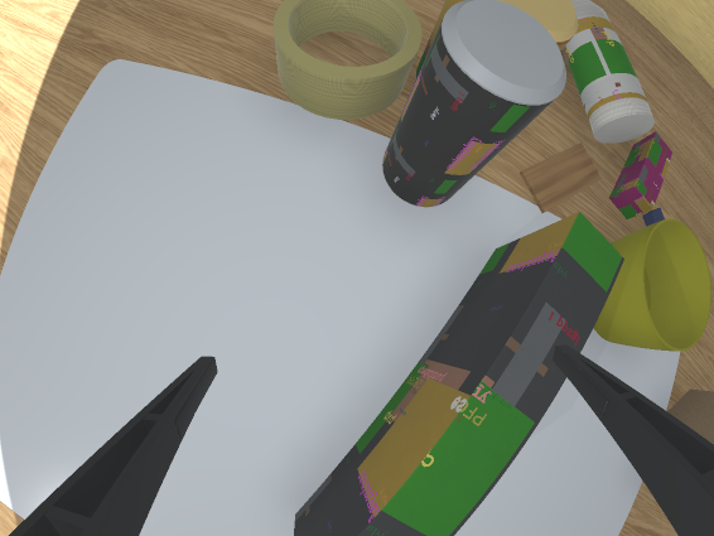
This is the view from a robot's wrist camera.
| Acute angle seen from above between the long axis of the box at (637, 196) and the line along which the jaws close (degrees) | 48° |
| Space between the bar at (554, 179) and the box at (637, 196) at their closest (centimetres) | 1.6 cm |
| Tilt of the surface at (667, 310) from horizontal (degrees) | 85° |
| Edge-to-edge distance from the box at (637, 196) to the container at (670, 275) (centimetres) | 2.3 cm |
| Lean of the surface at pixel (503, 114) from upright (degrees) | 0° |
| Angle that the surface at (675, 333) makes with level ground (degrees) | 86° |
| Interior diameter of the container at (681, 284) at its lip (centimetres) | 8.5 cm |
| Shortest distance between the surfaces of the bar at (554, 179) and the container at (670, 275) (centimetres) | 4.5 cm |
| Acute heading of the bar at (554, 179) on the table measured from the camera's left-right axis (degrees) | 28° |
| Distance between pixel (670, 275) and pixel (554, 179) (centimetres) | 12.5 cm |
